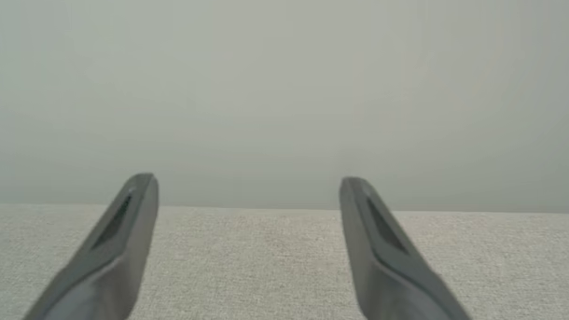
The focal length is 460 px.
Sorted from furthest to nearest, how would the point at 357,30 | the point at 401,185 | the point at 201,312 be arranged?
1. the point at 401,185
2. the point at 357,30
3. the point at 201,312

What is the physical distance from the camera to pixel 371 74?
521 millimetres

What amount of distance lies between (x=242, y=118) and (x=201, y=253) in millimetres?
224

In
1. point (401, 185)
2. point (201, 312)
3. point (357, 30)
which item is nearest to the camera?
point (201, 312)

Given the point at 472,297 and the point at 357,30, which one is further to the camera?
the point at 357,30

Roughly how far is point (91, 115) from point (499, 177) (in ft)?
1.663

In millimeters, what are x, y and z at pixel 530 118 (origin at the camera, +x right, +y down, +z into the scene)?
(272, -46, 540)

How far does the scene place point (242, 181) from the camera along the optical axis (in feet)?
1.943

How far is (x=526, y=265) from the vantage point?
36.6 centimetres

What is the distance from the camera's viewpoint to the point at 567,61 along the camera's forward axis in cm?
50.8

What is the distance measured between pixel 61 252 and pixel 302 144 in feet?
0.990

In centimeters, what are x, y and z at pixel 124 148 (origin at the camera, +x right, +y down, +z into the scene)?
(-21.0, -1.5, 58.2)

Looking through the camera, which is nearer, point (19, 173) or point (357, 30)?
point (357, 30)

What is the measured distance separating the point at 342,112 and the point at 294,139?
6.6cm

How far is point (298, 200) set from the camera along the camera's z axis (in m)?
0.605

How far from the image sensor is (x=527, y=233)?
16.07 inches

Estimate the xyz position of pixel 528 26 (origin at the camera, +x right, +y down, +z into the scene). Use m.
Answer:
(0.248, -0.137, 0.493)

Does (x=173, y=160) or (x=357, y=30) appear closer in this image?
(x=357, y=30)

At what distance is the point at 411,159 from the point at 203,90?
261mm

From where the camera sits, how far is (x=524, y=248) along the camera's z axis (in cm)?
38.7

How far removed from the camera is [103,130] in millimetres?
573

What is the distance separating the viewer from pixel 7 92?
1.839 feet

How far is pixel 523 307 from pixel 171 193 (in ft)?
1.401
